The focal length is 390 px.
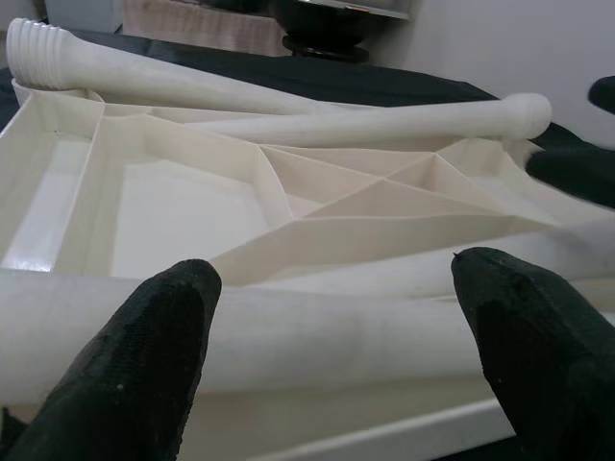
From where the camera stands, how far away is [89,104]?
0.290 meters

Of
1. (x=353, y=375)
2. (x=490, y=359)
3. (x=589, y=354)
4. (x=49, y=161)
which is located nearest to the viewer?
(x=589, y=354)

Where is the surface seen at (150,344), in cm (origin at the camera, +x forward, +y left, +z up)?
(6.6, 2.7, -2.0)

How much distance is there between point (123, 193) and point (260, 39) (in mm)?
1100

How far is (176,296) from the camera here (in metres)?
0.078

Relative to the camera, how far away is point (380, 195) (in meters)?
0.253

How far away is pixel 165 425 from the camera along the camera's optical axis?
0.220 ft

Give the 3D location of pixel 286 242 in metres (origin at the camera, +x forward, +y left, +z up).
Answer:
(0.196, 0.012, -0.007)

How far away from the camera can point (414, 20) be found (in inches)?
38.66

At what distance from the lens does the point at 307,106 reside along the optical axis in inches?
14.10

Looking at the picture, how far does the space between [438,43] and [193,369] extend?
1.004 metres

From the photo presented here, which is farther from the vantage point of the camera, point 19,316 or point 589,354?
point 19,316

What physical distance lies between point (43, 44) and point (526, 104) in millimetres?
413

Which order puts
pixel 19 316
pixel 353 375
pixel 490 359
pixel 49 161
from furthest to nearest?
pixel 49 161 → pixel 353 375 → pixel 19 316 → pixel 490 359

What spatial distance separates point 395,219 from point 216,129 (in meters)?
0.163

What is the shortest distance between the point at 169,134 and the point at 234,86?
0.252 feet

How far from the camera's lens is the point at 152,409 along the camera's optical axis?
0.206ft

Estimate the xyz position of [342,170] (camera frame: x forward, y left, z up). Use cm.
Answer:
(28.5, -2.3, 4.3)

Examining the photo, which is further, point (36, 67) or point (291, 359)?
point (36, 67)

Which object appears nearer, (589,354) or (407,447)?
(589,354)

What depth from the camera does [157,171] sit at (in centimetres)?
28.8

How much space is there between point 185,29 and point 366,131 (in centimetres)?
101.9

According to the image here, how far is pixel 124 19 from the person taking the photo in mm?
1079
